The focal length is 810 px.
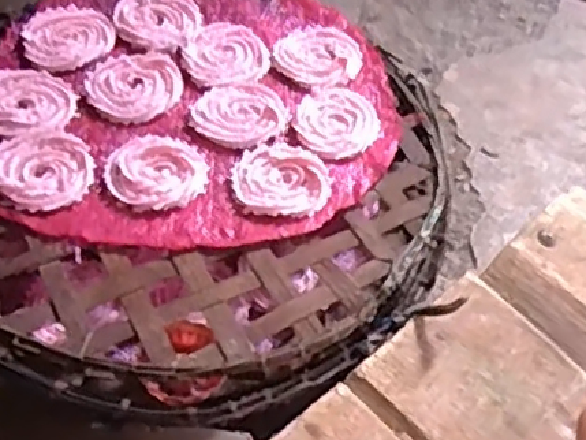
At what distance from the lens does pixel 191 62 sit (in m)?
0.72

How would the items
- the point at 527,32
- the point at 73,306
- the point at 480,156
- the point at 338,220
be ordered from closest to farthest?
the point at 73,306
the point at 338,220
the point at 480,156
the point at 527,32

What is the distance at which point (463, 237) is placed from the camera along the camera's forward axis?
106.6 cm

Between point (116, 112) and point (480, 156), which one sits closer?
point (116, 112)

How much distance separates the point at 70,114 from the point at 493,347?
15.04 inches

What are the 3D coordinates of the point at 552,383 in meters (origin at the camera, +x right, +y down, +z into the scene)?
(0.179, 0.113, 0.558)

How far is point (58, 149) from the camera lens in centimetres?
63.6

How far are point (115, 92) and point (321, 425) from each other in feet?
1.10

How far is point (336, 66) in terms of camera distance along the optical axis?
725mm

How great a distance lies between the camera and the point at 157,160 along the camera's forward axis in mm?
635

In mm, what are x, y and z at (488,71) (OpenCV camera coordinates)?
(306, -232, 1269)

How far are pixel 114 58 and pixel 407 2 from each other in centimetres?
78.2

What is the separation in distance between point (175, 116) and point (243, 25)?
14.0cm

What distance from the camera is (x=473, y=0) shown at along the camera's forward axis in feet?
4.58

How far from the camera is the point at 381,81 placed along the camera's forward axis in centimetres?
72.0

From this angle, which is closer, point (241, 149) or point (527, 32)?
point (241, 149)

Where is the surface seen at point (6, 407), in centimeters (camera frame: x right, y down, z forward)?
(-29.2, 19.1, 82.6)

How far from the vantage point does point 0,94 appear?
0.67 metres

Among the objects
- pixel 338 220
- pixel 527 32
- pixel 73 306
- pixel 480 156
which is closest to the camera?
pixel 73 306

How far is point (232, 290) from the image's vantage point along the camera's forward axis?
1.860 feet

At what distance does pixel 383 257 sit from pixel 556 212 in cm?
16.0

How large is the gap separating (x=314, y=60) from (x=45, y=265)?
303 millimetres
